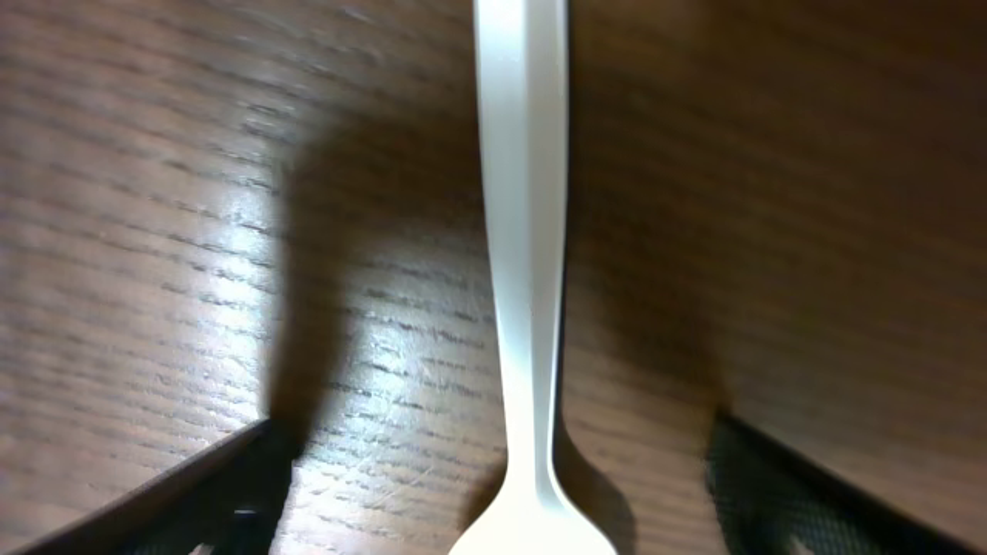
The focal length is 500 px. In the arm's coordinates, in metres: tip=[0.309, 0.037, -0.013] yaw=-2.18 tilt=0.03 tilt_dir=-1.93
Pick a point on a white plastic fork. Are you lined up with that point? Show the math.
White plastic fork: at (532, 523)
Where the gripper would land: (487, 448)
Offset right in the picture ≈ 0.008 m
Offset up in the picture ≈ -0.014 m
Picture right, in the arm's axes = (cos(yaw), sin(yaw)) = (cos(-2.18), sin(-2.18)) = (-0.572, -0.820)
Picture up, in the arm's axes = (-sin(yaw), cos(yaw)) = (0.820, -0.572)
Move = offset right × picture right + offset up × picture up = 0.008 × (-0.572, -0.820) + (-0.014) × (0.820, -0.572) = (-0.016, 0.001) m
Goal = tip + move = (0.309, 0.037) + (-0.016, 0.001) = (0.293, 0.038) m
Length of the move = √((-0.016)² + 0.001²) = 0.016 m
Lined up (within 0.02 m)? 0.016 < 0.02, so yes
